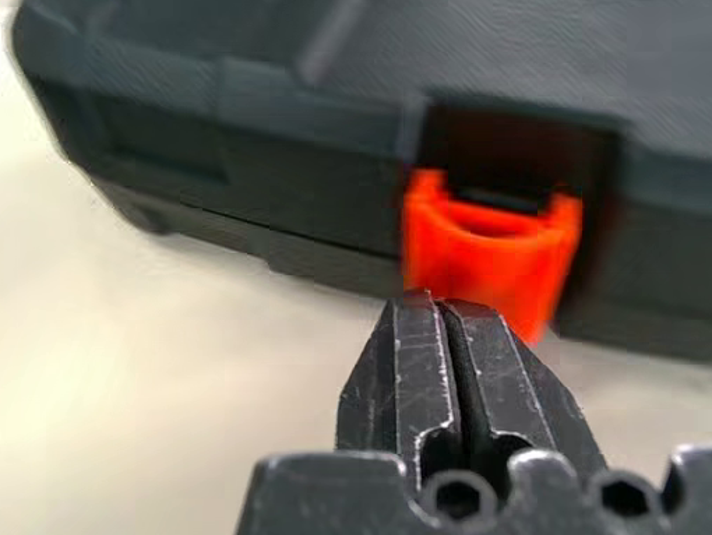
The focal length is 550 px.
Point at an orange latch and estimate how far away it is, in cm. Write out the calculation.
Pixel: (497, 259)
Edge pixels: (404, 240), (567, 272)
Size in the image = √((567 - 404)² + (272 - 240)²) = 166 px
Actual size ≈ 3.0 cm
Depth = focal length · actual size / size in the image = 550 · 3.0 / 166 = 9.9 cm
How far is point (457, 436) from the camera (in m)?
0.061
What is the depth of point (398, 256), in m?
0.116
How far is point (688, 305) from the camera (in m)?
0.103
